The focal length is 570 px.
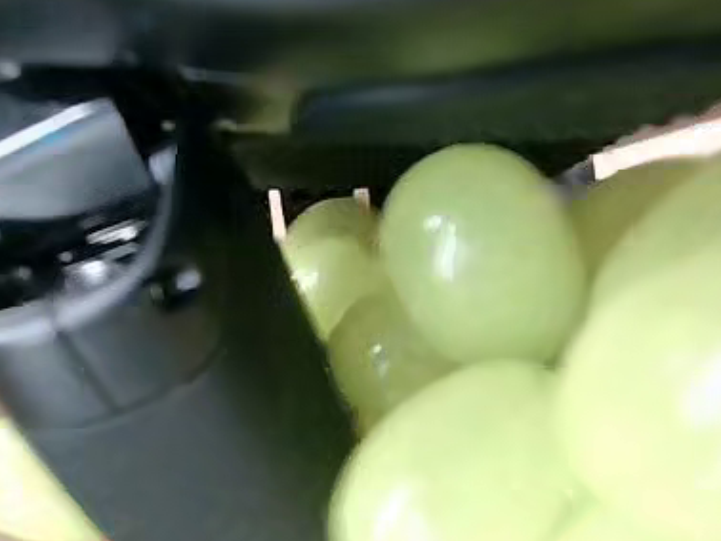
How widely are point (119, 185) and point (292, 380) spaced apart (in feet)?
0.088

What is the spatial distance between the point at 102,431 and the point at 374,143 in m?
0.043

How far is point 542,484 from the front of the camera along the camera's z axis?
0.213 feet

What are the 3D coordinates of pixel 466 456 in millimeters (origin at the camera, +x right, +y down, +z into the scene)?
(12, 21, 64)

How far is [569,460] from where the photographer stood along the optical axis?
6.9cm

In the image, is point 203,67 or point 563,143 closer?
point 203,67

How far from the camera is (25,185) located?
0.054m

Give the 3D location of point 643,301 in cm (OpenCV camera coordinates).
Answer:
(3.2, 0.4, 6.7)

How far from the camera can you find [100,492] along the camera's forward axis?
5.9 centimetres

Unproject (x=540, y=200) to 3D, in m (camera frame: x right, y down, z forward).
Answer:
(0.022, -0.008, 0.073)

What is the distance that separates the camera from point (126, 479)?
0.193 feet

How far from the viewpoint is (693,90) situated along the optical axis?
5.9cm

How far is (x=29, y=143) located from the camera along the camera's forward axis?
0.052m

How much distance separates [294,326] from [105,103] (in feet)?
0.096

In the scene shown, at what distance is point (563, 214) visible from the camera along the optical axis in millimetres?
74

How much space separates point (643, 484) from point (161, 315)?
0.052m

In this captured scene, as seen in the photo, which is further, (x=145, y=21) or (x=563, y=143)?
(x=563, y=143)

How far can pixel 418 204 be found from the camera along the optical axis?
0.241ft

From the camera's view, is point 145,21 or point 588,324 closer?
point 145,21

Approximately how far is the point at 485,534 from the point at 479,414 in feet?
0.045

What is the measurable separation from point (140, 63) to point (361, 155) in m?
0.032
